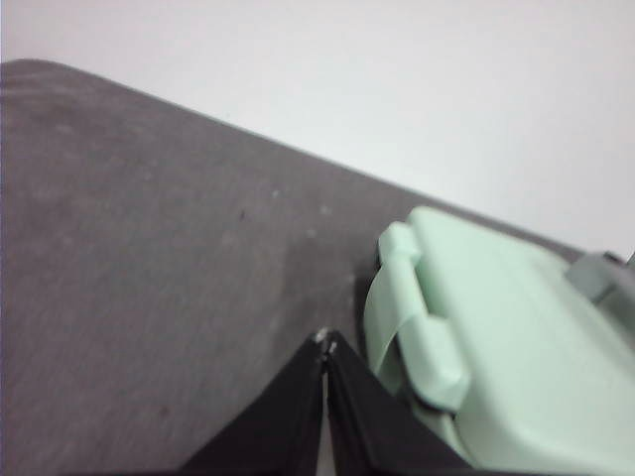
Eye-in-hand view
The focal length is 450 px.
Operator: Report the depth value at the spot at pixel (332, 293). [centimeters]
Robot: 39.7
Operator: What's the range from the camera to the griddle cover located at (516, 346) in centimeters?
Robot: 25.7
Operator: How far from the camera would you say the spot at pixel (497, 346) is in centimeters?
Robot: 25.1
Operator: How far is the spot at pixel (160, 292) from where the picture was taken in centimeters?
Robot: 31.7
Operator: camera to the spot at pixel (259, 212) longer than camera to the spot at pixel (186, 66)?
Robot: No.
